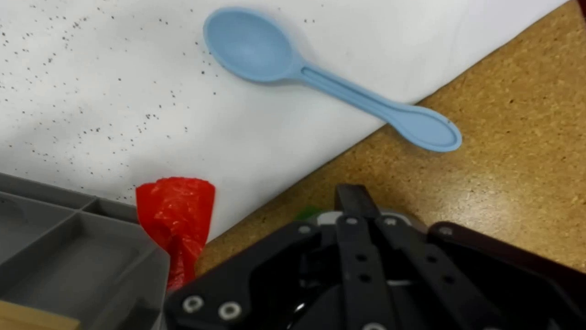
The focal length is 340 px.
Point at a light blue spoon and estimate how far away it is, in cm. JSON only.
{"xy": [252, 48], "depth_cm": 17.2}
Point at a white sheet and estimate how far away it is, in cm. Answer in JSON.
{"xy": [256, 133], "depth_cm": 19.1}
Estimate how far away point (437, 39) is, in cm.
17.3
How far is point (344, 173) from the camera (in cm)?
20.5
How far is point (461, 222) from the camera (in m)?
0.211
